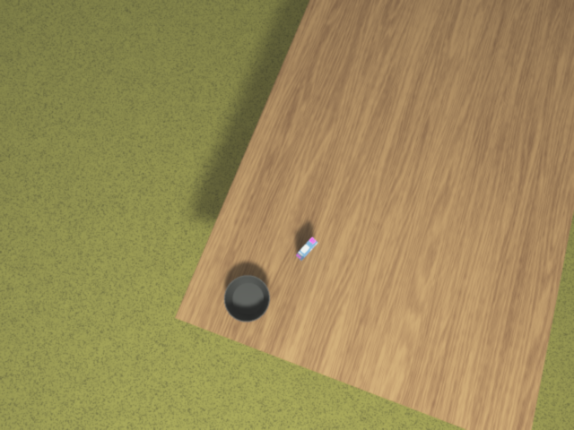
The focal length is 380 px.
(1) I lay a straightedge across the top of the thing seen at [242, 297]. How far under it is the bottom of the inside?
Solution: Approx. 5.3 centimetres
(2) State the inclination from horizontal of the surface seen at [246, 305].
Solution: Approx. 0°
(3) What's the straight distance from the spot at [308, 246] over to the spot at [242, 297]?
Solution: Approx. 19.8 centimetres
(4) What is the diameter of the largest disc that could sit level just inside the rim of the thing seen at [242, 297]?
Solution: Approx. 9.6 centimetres
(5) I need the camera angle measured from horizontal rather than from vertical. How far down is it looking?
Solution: Approx. 77°
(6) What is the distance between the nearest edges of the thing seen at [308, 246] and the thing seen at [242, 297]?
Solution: Approx. 10.0 centimetres
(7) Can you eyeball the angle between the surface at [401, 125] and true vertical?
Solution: Approx. 90°
